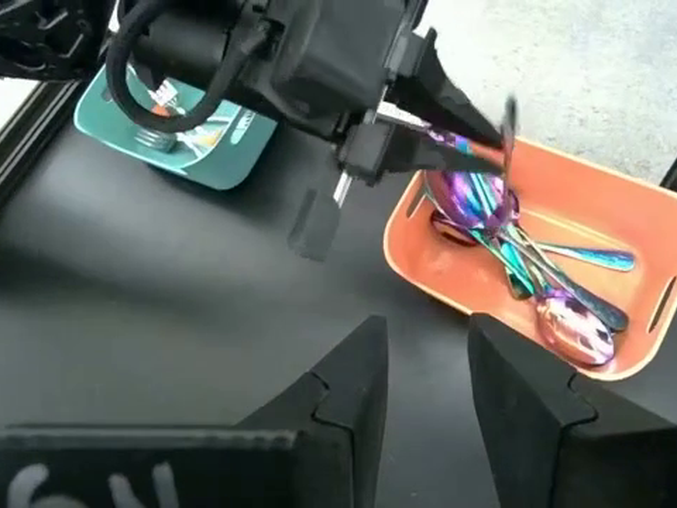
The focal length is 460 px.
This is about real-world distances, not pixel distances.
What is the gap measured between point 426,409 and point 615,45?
4.828 feet

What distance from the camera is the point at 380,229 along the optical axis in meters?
0.454

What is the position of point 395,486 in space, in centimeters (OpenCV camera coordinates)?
(4.7, 18.7, 36.4)

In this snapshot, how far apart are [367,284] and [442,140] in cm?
19.3

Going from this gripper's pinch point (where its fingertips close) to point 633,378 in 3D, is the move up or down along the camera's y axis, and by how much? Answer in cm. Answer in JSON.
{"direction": "down", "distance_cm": 7.8}

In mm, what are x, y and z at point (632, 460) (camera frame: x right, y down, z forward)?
(29, 21, 43)

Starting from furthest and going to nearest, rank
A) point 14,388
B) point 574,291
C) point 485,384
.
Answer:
point 14,388 → point 574,291 → point 485,384

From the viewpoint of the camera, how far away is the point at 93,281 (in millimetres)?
548

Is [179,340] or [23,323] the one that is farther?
[23,323]

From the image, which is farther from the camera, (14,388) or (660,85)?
(660,85)

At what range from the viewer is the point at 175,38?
0.757ft

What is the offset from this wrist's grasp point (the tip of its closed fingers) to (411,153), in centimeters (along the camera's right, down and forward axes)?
(1.8, -7.3, 13.7)

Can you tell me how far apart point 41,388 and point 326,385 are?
556 mm

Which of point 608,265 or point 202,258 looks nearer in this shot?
point 608,265

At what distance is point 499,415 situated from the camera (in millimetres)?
79

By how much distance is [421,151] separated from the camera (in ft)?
0.810

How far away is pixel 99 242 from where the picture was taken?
1.865ft

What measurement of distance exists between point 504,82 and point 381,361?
154.4 centimetres

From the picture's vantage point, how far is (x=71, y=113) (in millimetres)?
679

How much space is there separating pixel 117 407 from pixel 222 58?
0.385 m

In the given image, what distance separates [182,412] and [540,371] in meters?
0.439

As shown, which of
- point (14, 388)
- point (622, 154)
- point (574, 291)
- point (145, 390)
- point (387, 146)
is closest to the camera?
point (387, 146)

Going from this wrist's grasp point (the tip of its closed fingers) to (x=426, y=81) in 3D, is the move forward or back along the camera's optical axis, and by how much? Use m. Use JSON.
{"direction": "forward", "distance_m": 0.129}

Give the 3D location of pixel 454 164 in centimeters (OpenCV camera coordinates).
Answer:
(6.6, -5.1, 25.5)

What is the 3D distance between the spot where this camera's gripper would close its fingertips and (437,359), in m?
0.299

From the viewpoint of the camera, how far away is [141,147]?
1.918 ft

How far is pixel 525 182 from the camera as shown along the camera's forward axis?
38.6cm
